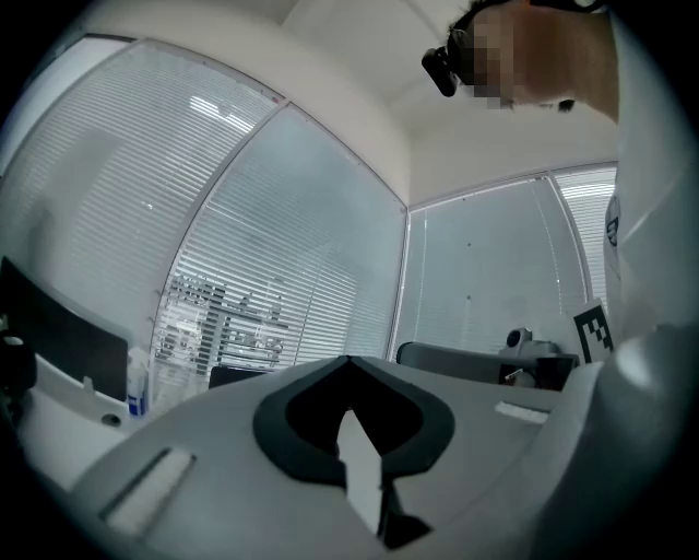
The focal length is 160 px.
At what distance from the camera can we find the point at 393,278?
1.15 m

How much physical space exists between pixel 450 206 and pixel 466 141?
79.1 centimetres

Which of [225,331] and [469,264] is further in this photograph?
[469,264]

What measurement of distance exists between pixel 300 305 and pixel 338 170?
0.78 meters

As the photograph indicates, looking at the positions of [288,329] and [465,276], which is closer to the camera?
[288,329]

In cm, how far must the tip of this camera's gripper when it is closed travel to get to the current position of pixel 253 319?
58.4

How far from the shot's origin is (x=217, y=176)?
1.520 ft

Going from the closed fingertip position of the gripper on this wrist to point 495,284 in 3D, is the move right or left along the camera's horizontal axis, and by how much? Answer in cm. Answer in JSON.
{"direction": "right", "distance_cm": 79.0}

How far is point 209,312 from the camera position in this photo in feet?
1.49

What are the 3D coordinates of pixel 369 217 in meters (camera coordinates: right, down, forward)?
(0.131, -0.386, 1.007)

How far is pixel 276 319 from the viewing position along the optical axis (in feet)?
2.02

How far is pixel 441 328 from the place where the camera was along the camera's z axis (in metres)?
0.88

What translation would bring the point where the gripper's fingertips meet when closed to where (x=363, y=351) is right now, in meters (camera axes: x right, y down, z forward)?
(0.075, 0.383, 0.811)

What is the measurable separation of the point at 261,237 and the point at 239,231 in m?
0.09

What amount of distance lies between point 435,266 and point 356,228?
58.9 cm

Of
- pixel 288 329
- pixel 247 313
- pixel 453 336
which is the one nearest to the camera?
pixel 247 313

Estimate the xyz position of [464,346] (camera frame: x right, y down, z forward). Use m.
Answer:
(0.629, 0.372, 0.751)

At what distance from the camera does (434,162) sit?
4.223ft

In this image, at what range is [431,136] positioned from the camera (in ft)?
4.60

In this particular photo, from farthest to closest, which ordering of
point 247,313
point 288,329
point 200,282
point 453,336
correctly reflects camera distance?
point 453,336 > point 288,329 > point 247,313 > point 200,282

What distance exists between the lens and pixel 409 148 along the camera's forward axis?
1536 mm

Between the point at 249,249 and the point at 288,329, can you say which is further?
the point at 288,329

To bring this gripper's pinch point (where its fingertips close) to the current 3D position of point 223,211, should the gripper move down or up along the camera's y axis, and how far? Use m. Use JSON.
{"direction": "up", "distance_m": 0.294}

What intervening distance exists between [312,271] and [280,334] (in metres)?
0.30

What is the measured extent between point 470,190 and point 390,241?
2.359 feet

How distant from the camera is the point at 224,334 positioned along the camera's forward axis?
1.578 ft

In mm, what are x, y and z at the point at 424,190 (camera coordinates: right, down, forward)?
(663, -767, 1281)
